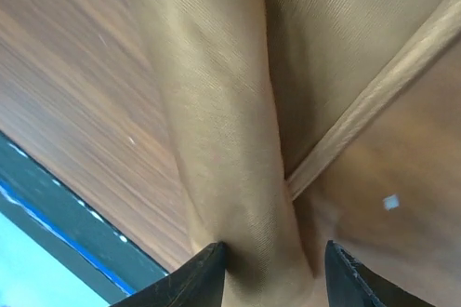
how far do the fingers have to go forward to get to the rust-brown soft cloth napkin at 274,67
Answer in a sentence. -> Measured along the approach axis, the fingertips are short of the rust-brown soft cloth napkin at 274,67 by 3.5 cm.
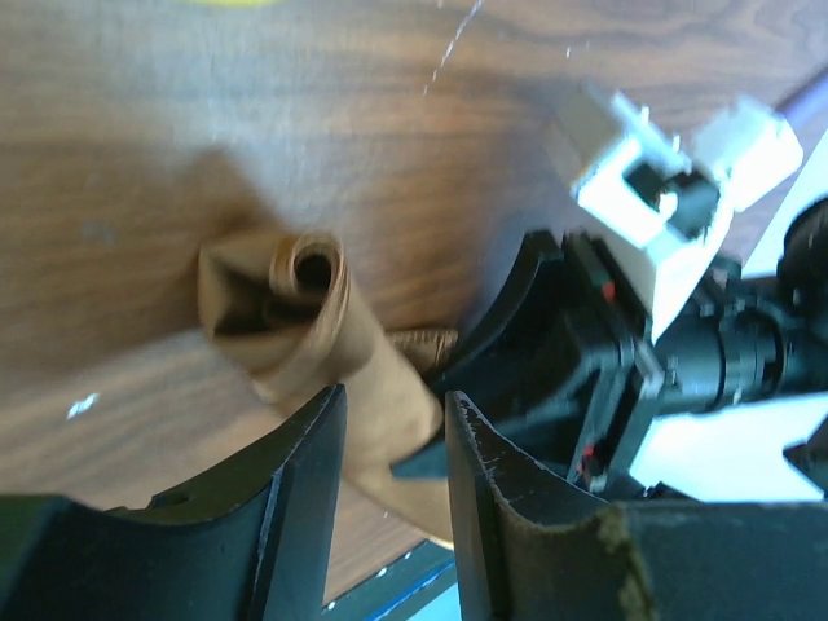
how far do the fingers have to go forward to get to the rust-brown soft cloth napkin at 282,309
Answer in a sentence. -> Measured along the approach axis, the fingertips are short of the rust-brown soft cloth napkin at 282,309 by 2.1 cm.
